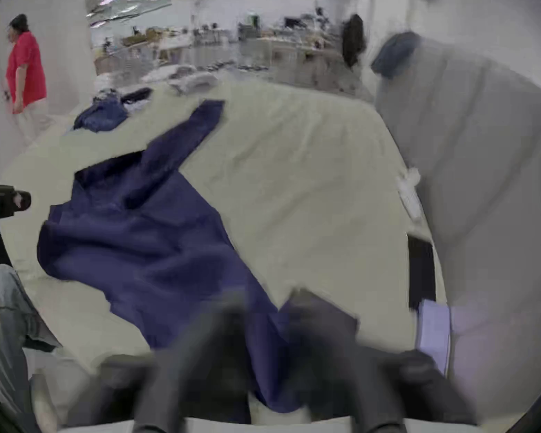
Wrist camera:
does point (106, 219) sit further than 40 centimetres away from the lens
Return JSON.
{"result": false}
